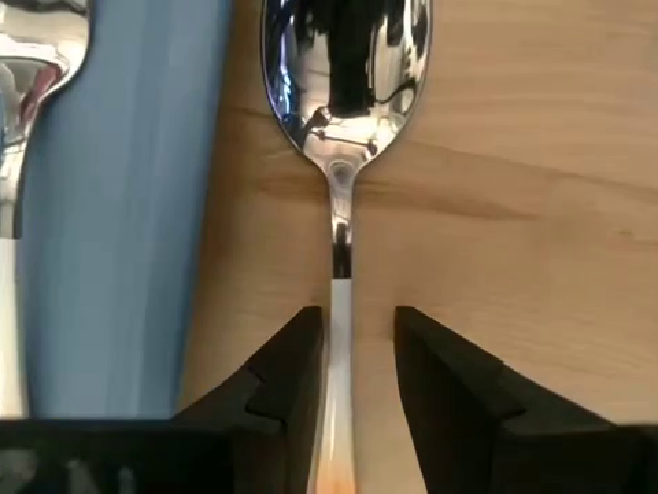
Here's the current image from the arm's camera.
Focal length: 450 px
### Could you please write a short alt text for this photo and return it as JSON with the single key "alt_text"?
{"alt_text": "A shiny metal spoon with a pale handle lying on a wooden surface, with a gripper reaching toward it"}

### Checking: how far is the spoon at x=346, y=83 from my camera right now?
9.8 cm.

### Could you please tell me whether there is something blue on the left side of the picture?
Yes, there is something blue on the left side.

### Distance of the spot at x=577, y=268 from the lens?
11.3 cm.

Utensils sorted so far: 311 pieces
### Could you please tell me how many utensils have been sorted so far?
311 pieces

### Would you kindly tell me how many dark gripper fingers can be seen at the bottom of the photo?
Two fingers

